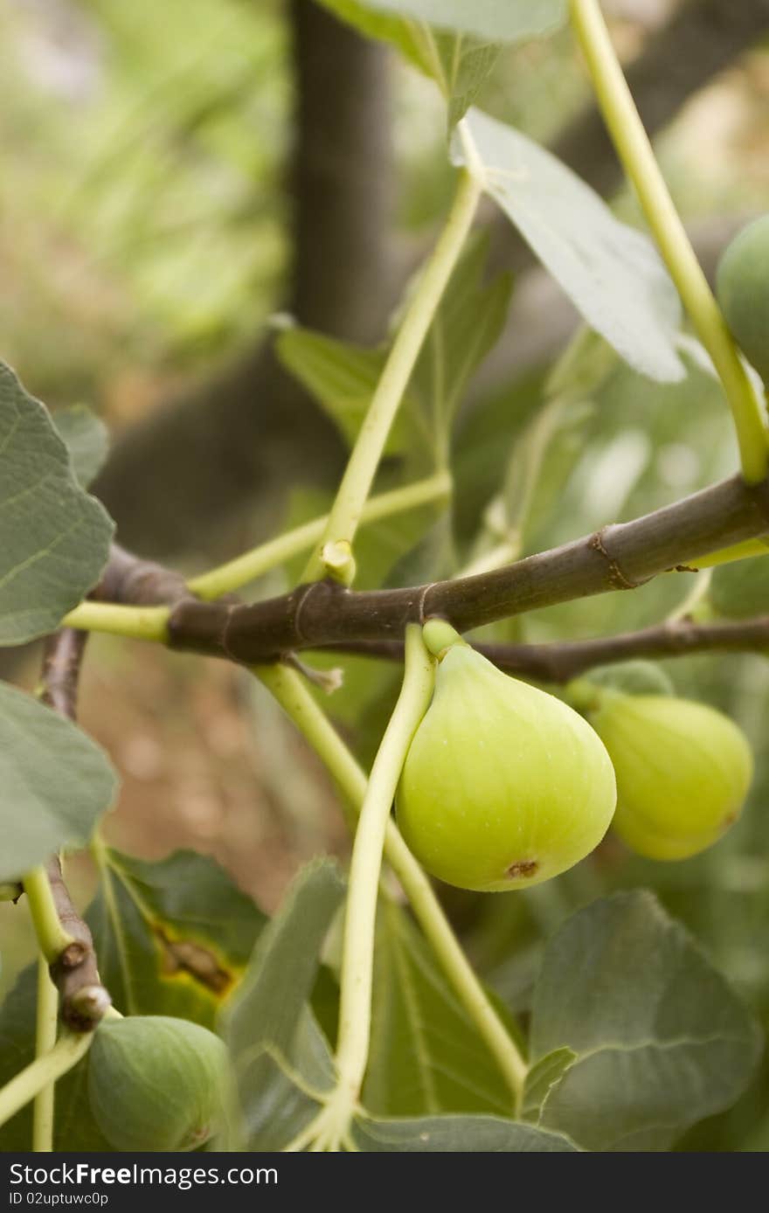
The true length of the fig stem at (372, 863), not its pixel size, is 3 inches.
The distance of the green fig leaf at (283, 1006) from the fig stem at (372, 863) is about 1 inch.
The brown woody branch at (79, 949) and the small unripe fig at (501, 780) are 3 inches apart.
